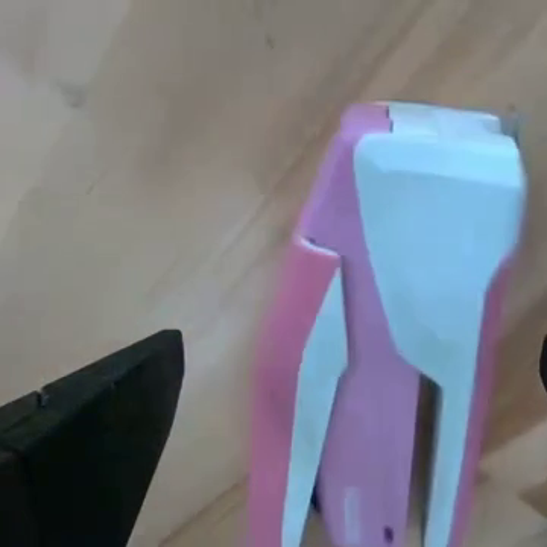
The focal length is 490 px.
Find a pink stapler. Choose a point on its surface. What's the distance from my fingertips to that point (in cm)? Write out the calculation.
Where the fingertips would meet: at (365, 364), depth ≈ 11.0 cm
Pink stapler: at (382, 319), depth ≈ 12.2 cm
Forward = object depth - fingertip depth = 12.2 - 11.0 = 1.2 cm
Right of the fingertips ≈ 0.5 cm
Down from the fingertips ≈ -0.9 cm
Total distance = √(forward² + right² + down²) = √(1.2² + 0.5² + (-0.9)²) = 1.6 cm
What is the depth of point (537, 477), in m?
0.188
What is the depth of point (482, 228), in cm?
10.4
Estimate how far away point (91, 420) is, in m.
0.072
